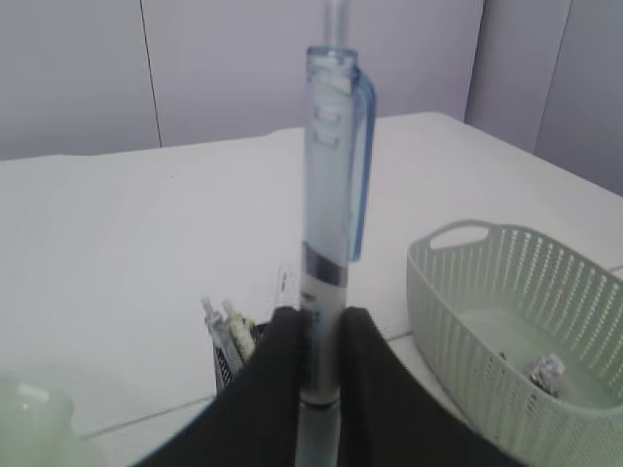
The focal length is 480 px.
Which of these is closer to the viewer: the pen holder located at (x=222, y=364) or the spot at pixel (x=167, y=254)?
The pen holder located at (x=222, y=364)

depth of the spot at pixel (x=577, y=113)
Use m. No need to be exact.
Approximately 1.03m

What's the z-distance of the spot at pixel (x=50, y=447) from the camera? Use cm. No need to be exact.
Approximately 32cm

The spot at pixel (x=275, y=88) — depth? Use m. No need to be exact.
Approximately 1.05m

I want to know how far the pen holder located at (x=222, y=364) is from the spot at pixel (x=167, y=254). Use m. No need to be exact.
Approximately 0.30m

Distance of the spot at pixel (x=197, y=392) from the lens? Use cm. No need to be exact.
Approximately 40cm

